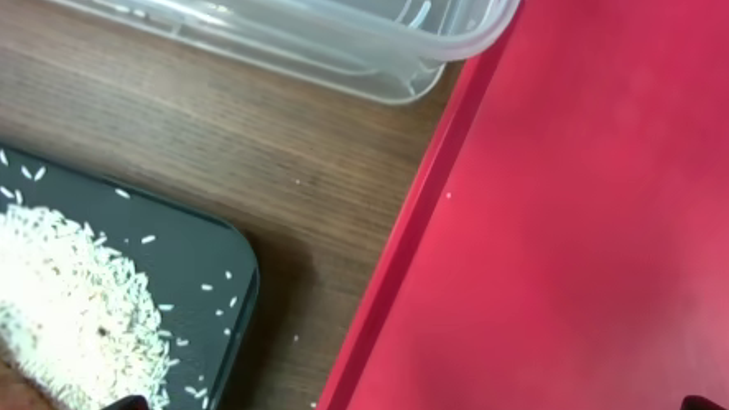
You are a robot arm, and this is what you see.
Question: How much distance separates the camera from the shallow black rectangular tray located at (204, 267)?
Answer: Looks like 9.8 in.

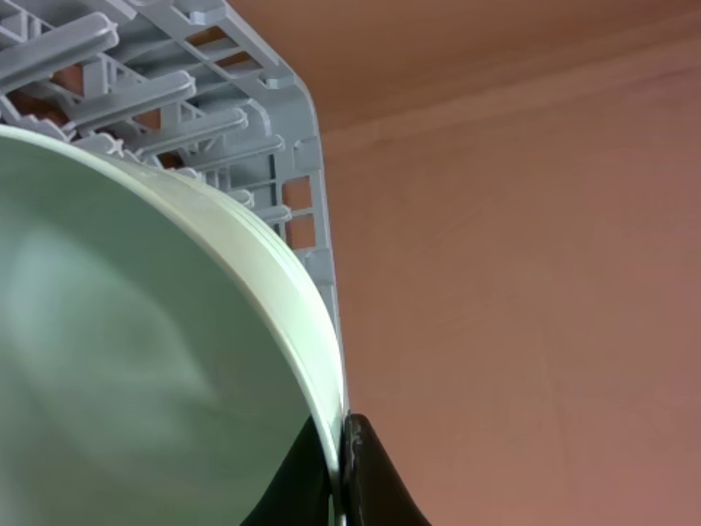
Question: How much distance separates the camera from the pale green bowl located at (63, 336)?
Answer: Looks like 5.0 in.

